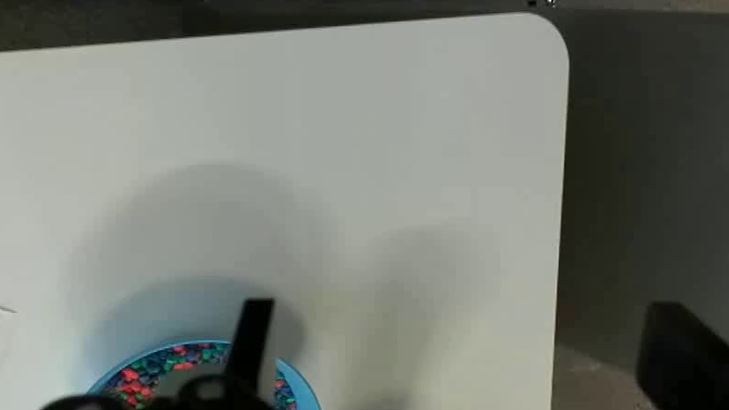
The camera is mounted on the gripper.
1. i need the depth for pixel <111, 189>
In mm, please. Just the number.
437
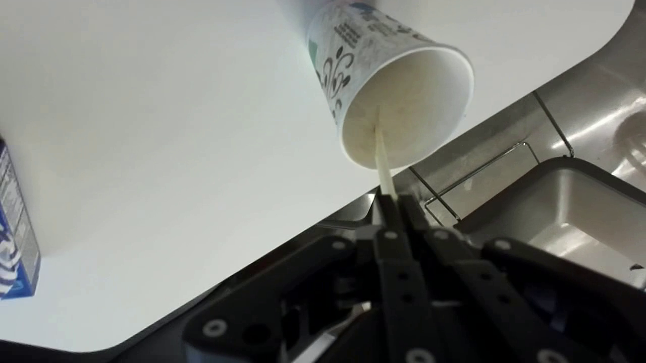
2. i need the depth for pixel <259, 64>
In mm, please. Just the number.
295
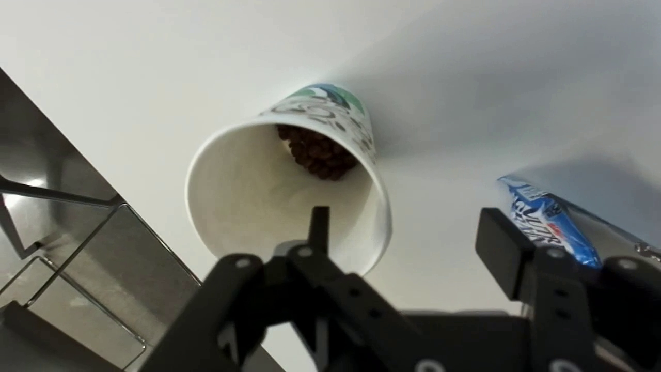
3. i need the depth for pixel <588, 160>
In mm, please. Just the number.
251
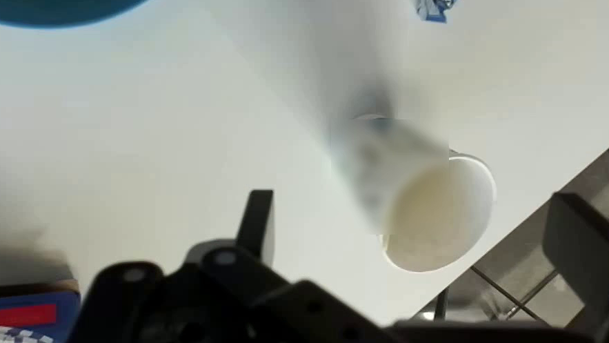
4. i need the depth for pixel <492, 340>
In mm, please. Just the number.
93
